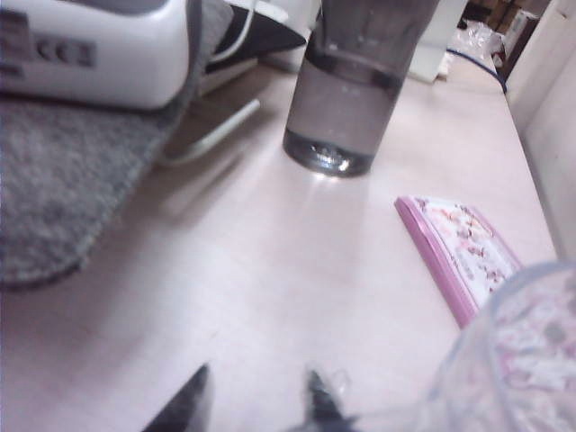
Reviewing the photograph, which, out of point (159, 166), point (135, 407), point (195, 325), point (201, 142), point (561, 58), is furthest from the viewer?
point (561, 58)

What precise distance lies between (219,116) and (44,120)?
0.195 metres

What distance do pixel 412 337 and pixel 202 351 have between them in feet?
0.306

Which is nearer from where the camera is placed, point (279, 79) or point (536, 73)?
point (279, 79)

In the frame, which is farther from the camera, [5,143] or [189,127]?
[189,127]

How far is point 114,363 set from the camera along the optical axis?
14.5 cm

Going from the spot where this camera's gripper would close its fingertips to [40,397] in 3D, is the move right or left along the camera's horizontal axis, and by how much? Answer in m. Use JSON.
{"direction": "left", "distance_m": 0.073}

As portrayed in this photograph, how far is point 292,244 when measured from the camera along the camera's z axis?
0.718 feet

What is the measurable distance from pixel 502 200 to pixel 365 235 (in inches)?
5.57

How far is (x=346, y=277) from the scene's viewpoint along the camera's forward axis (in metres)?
0.208

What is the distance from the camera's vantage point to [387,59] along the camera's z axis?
0.808 feet

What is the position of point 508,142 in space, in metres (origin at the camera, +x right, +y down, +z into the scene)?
(0.220, -0.077, 0.424)

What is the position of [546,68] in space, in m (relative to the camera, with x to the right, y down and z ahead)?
(0.311, -0.184, 0.509)

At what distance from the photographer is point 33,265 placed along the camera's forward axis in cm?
9.4

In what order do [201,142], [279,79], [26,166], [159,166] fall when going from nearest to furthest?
[26,166] → [201,142] → [159,166] → [279,79]

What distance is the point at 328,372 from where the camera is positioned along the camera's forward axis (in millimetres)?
162

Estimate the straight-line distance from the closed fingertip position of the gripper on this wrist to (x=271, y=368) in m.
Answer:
0.066

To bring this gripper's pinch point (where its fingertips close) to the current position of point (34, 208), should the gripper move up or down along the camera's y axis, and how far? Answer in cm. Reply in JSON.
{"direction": "up", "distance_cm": 4.0}

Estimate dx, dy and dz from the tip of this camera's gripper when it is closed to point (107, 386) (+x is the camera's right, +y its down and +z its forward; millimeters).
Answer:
(-54, 19, 44)

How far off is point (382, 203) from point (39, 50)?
20.5cm

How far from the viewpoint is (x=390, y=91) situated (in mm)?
260

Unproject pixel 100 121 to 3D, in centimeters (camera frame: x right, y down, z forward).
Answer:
(-6.7, -3.3, 14.1)

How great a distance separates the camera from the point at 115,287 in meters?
0.171

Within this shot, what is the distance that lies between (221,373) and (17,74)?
0.402 feet

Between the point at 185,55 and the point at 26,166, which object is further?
the point at 185,55

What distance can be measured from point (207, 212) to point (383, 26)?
0.145 m

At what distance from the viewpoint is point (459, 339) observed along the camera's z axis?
0.190m
